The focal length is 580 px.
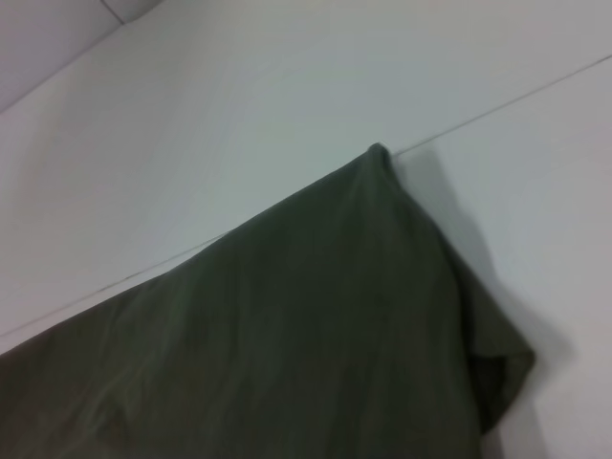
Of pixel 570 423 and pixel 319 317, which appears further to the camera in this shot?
pixel 319 317

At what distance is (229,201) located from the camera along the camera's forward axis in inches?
17.53

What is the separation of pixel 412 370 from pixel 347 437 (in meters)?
0.04

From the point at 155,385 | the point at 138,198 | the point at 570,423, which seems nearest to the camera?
the point at 570,423

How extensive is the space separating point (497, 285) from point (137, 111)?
21.13 inches

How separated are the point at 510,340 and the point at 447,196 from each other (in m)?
0.10

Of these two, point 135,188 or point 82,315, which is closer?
point 82,315

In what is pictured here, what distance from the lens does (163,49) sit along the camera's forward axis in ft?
2.53

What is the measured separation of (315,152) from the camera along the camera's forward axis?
417mm

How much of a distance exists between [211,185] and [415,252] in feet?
0.75

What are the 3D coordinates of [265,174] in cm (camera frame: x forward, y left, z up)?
(43.8, 3.5, 4.4)

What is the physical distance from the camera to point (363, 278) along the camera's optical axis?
0.31 meters

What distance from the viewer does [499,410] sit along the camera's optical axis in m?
0.23

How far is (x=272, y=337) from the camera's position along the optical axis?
323mm

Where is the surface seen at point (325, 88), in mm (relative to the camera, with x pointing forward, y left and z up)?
(464, -11, 115)

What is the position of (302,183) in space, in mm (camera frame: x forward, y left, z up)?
(402, 6, 34)

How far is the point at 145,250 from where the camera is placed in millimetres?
475

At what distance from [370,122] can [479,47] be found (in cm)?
8.4

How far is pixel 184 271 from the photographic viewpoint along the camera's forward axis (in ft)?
1.38

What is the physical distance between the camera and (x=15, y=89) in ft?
3.42

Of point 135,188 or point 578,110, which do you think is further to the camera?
point 135,188

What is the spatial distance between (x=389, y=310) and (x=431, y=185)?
8.1cm

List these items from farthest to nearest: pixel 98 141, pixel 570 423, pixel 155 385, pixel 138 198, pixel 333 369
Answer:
pixel 98 141 → pixel 138 198 → pixel 155 385 → pixel 333 369 → pixel 570 423
